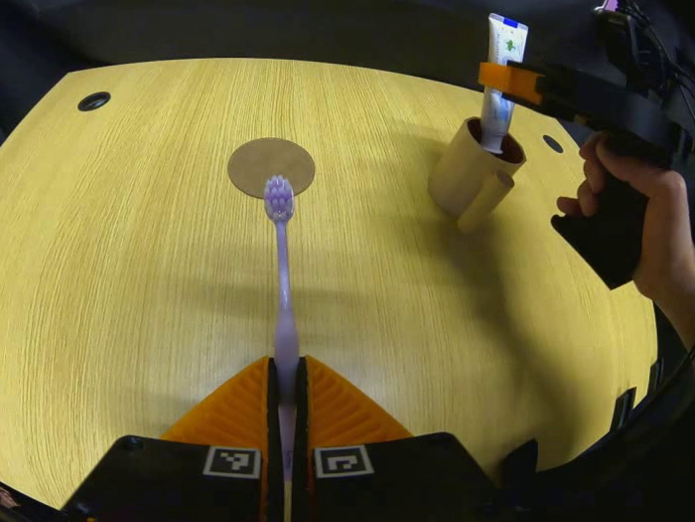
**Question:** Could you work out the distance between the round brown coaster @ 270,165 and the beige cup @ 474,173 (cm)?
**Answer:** 21.1

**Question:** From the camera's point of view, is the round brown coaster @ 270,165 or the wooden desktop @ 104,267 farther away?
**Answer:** round brown coaster

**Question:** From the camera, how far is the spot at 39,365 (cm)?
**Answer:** 15.2

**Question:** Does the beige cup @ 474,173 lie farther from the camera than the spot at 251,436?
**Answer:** yep

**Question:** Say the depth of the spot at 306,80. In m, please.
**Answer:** 0.424

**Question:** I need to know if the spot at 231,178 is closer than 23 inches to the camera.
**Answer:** yep

